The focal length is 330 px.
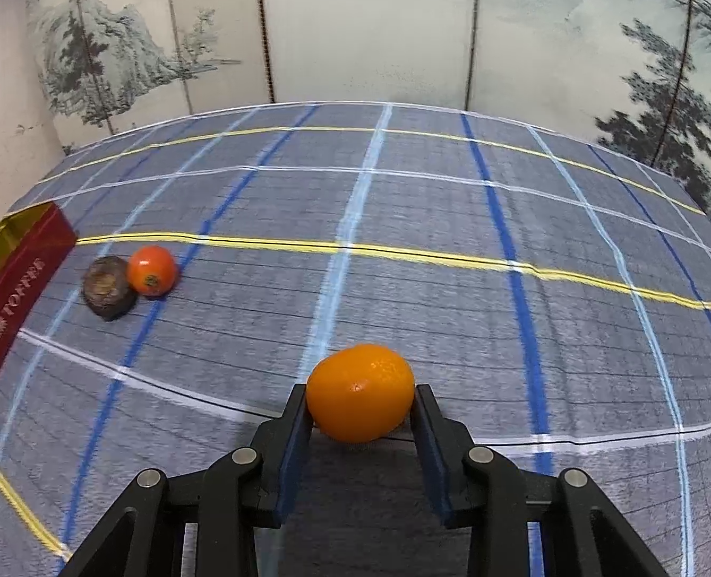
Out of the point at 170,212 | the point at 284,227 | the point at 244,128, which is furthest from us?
the point at 244,128

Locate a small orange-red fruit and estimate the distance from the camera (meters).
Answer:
(152, 269), 0.162 meters

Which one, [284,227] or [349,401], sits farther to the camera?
[284,227]

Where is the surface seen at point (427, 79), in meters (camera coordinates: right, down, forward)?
(0.167, -0.502, 0.649)

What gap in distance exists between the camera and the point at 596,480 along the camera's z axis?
0.094 m

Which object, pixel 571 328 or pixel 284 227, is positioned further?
pixel 284 227

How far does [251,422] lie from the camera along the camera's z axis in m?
0.126

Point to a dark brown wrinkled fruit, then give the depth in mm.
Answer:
(109, 287), 158 mm

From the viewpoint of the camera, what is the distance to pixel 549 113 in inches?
23.03

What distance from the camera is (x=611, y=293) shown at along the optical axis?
168mm

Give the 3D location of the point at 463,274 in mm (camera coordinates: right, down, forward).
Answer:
(62, -9, 181)

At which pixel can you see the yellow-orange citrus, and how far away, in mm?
(360, 393), 97 mm

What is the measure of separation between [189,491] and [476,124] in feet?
1.499

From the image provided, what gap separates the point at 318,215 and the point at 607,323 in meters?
0.203

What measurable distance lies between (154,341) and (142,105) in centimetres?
135.8

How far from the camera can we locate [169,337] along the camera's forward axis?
6.18 inches

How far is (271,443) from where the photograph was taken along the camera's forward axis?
8.0 cm

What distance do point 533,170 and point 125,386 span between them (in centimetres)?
37.8

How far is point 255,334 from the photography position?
15.7 centimetres

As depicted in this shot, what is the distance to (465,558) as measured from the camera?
8.3 centimetres

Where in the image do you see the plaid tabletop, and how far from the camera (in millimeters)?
(469, 204), 232 millimeters
